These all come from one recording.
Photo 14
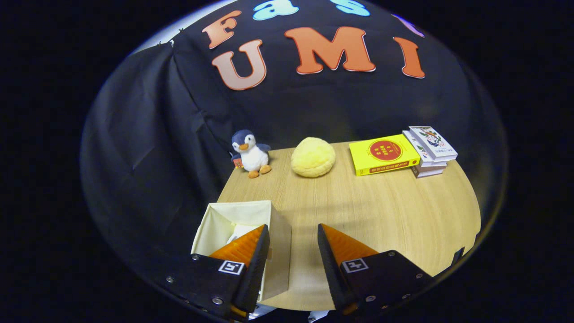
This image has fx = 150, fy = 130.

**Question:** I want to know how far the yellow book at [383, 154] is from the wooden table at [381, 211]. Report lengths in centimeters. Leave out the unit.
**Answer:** 24.1

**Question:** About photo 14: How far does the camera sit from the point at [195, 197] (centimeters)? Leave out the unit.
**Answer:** 84.1

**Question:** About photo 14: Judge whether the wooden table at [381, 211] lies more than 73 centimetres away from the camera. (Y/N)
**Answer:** N.

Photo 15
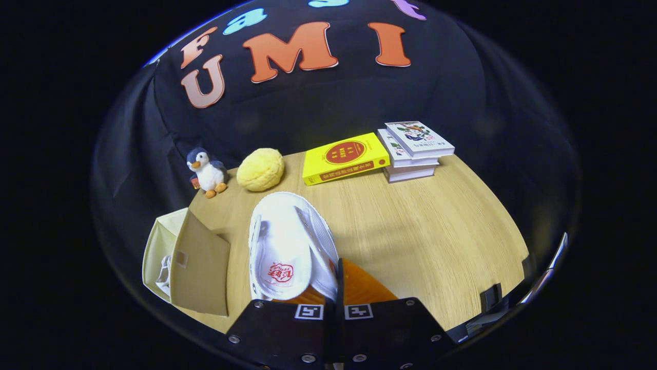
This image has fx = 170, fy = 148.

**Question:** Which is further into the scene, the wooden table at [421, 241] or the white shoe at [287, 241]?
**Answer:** wooden table

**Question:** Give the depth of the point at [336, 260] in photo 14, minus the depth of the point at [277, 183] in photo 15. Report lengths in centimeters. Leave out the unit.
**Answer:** -44.8

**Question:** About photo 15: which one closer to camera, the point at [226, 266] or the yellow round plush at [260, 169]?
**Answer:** point at [226, 266]

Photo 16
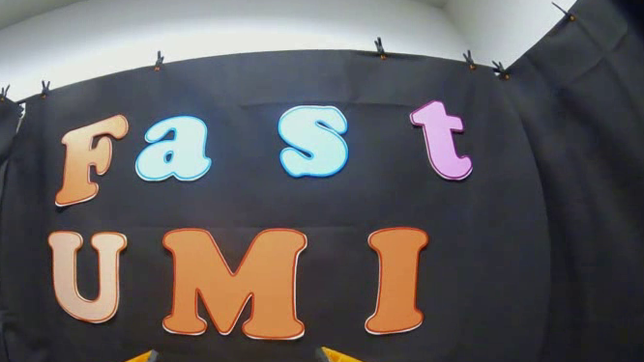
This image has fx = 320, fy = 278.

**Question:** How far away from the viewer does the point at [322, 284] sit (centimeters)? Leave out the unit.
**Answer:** 73.5

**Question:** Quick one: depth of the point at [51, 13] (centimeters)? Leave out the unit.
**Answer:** 128.8

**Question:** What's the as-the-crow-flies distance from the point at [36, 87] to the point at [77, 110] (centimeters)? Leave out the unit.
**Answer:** 51.5

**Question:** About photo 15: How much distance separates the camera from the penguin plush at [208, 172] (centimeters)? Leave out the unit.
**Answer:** 52.0

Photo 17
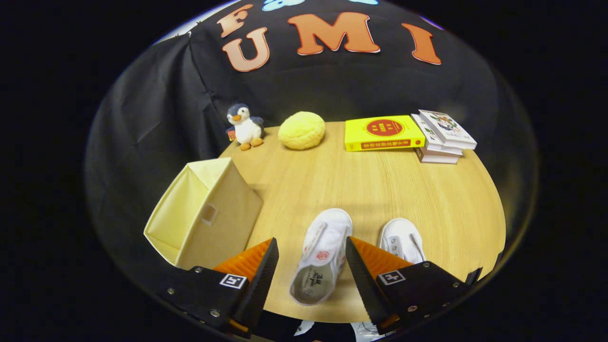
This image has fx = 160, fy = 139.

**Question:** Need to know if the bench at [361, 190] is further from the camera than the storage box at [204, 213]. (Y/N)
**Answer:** Y.

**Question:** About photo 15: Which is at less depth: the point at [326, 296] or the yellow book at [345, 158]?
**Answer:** point at [326, 296]

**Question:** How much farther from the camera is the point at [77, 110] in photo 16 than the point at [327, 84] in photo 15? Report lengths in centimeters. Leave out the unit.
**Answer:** 38.6

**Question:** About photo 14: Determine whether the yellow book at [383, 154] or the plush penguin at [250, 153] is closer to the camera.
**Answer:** yellow book

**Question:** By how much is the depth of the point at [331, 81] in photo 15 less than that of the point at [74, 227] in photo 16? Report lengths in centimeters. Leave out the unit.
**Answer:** 21.9

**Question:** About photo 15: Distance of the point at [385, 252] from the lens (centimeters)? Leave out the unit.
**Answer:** 31.5

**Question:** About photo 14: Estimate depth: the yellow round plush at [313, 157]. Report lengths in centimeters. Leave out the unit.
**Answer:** 49.5

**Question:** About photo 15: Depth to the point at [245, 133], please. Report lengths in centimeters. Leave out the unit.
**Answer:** 69.2

